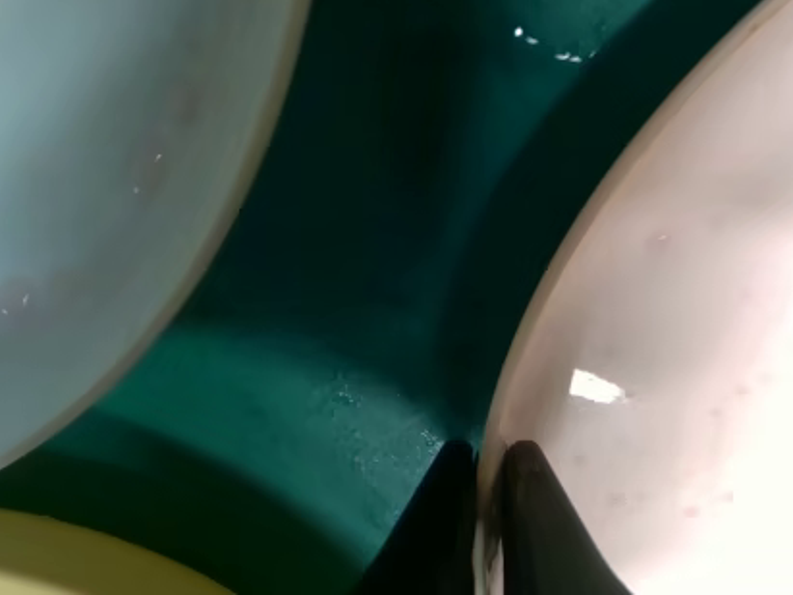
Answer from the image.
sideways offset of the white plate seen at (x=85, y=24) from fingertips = Left 2 inches
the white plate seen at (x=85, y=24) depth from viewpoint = 3 inches
